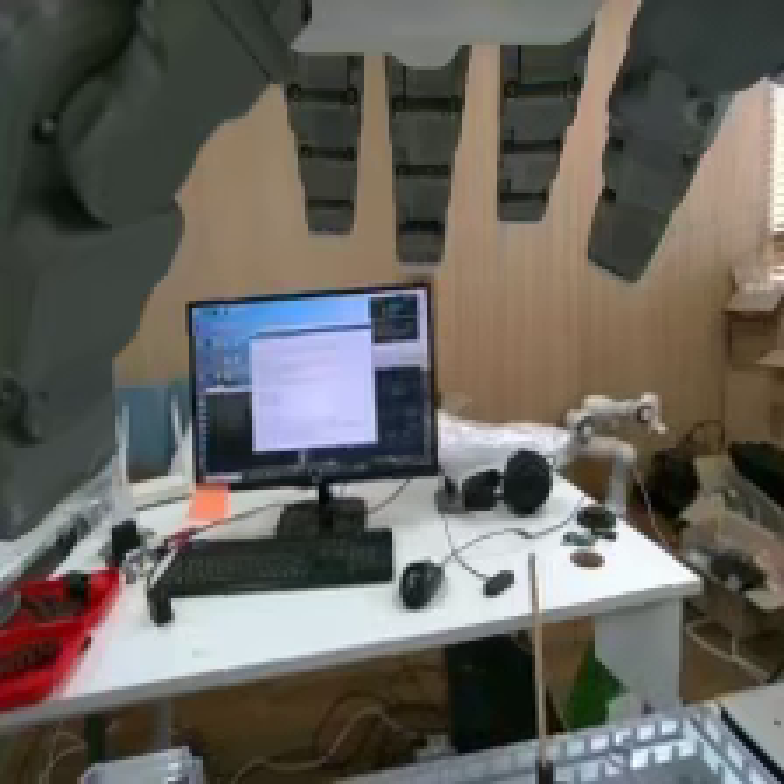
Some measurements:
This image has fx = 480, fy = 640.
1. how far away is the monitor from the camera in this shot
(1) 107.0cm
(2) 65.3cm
(1)
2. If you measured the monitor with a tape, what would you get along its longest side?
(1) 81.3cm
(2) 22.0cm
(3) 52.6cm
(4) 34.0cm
(3)
